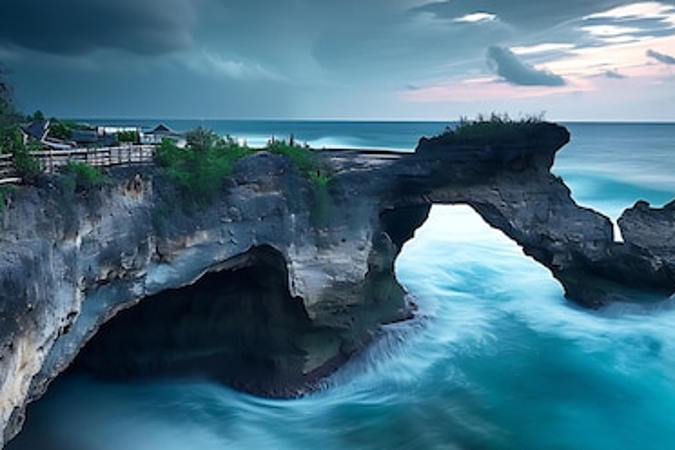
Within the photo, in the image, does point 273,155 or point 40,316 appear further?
point 273,155

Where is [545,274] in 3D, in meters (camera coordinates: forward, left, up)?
(26.72, -9.12, -2.26)

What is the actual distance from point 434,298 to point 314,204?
8893 mm

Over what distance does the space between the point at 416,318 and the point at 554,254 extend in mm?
5070

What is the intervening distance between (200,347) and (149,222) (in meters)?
4.91

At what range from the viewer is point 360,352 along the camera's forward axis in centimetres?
1760

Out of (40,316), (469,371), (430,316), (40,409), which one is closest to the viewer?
(40,316)

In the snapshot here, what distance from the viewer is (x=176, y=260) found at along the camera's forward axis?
13800 mm

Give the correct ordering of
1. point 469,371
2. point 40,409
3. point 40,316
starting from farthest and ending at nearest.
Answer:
point 469,371
point 40,409
point 40,316

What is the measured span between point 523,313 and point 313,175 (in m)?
10.5

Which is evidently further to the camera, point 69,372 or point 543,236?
point 543,236

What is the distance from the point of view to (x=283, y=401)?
1523 centimetres

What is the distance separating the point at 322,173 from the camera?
1658 centimetres

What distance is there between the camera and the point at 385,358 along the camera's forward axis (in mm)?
17611

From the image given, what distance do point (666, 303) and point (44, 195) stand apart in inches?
824

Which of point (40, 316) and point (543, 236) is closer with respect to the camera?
point (40, 316)

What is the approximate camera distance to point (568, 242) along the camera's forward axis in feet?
66.3

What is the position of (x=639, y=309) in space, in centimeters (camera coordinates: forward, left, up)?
(2153, -1063, -303)

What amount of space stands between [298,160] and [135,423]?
8013mm

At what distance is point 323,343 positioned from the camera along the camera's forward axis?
55.1ft

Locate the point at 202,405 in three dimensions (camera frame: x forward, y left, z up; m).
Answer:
(14.57, 3.46, -4.62)

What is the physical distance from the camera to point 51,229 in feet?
33.2

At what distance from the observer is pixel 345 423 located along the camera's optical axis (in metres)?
14.2
